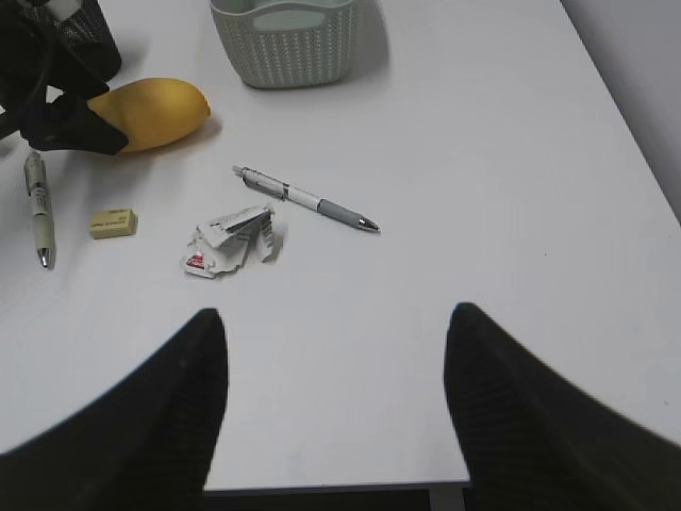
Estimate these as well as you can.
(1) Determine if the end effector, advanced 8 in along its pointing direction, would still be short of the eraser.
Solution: Yes.
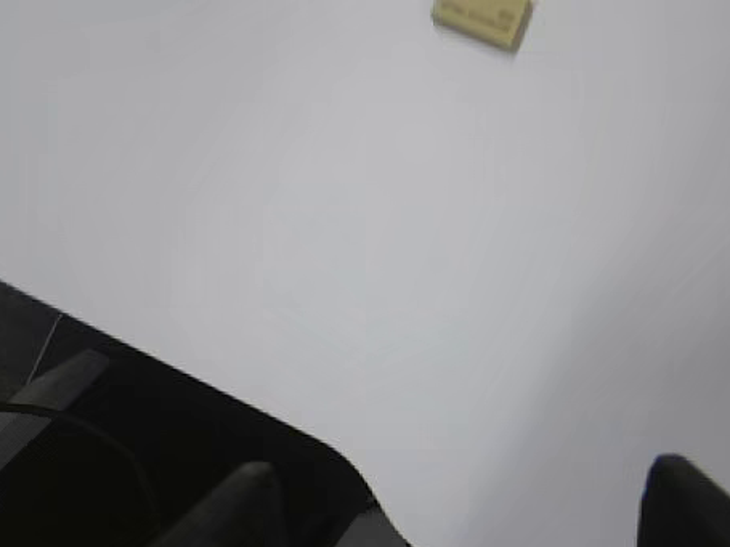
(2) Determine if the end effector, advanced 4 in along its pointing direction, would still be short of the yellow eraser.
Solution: Yes.
